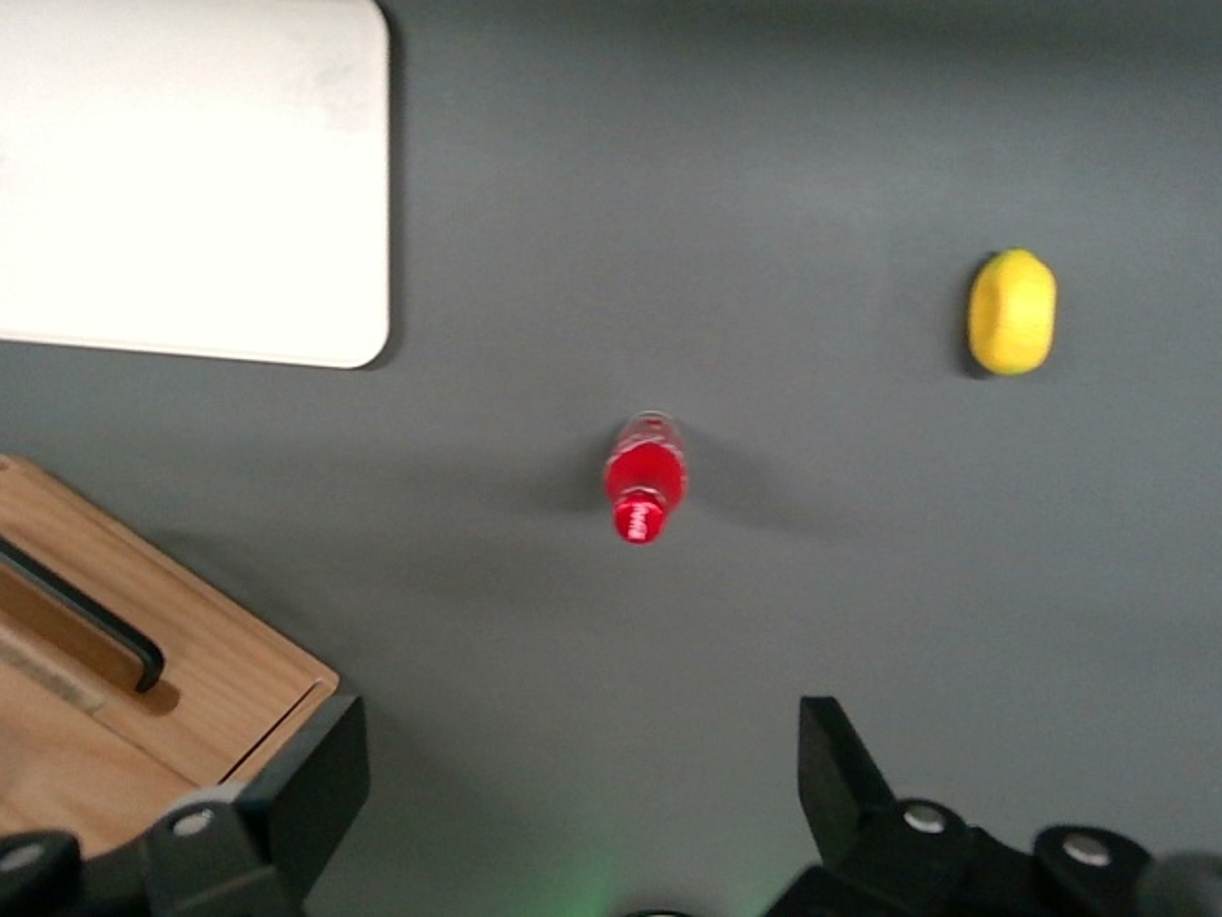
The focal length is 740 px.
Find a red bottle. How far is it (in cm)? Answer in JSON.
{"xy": [646, 469], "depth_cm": 44.1}
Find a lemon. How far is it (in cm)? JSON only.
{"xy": [1012, 310], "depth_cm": 49.1}
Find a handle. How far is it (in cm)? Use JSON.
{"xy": [14, 558], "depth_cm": 49.8}
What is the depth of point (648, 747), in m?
0.65
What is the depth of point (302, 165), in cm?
54.8
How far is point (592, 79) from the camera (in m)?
0.52
